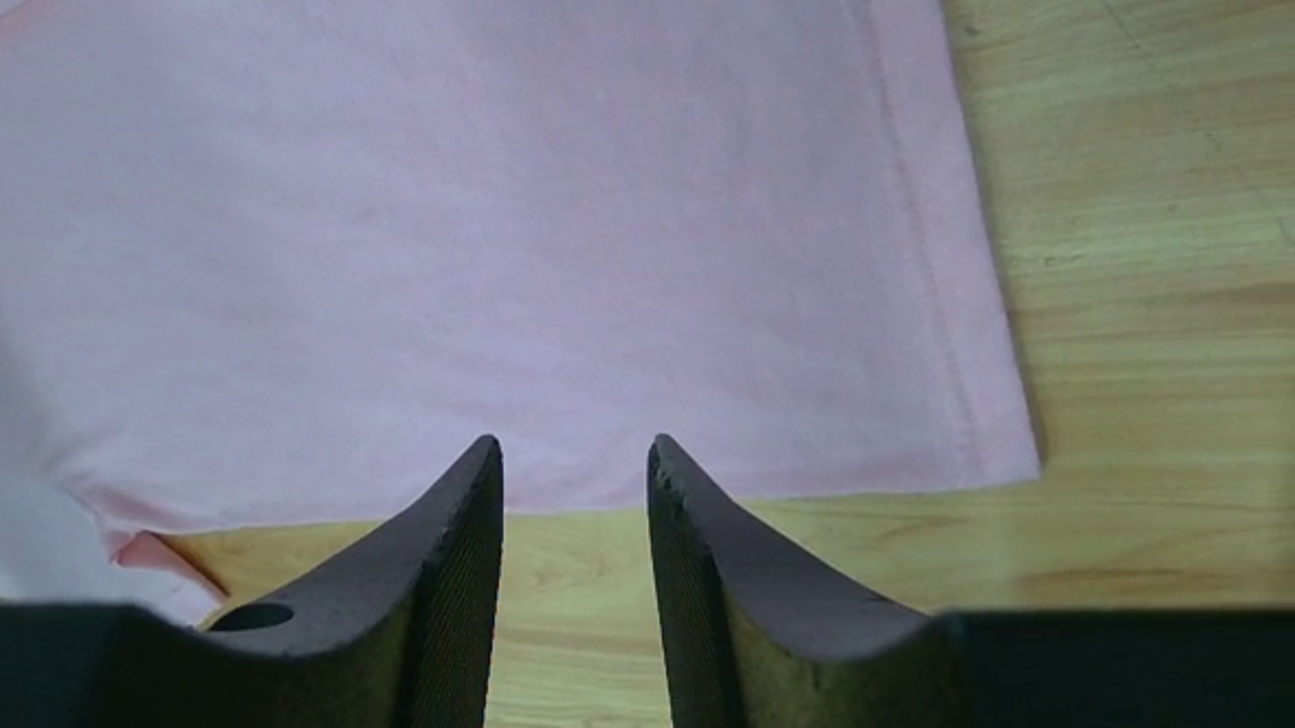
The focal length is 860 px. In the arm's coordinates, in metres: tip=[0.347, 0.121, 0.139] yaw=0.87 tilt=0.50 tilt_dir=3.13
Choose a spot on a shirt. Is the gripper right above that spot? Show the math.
Shirt: pixel (548, 212)
Where the gripper would land: (716, 225)
Gap right in the picture ≈ -0.053 m
Gap up in the picture ≈ -0.002 m
Picture right, in the arm's axes = (cos(yaw), sin(yaw)) = (cos(0.87), sin(0.87)) = (0.645, 0.764)
Picture up, in the arm's axes = (-sin(yaw), cos(yaw)) = (-0.764, 0.645)
Move = gap right × picture right + gap up × picture up = -0.053 × (0.645, 0.764) + (-0.002) × (-0.764, 0.645) = (-0.033, -0.042) m
New position = tip + move = (0.347, 0.121) + (-0.033, -0.042) = (0.314, 0.079) m
Length of the move = √((-0.033)² + (-0.042)²) = 0.053 m
Lined up (within 0.02 m)? 0.053 ≥ 0.02, so no
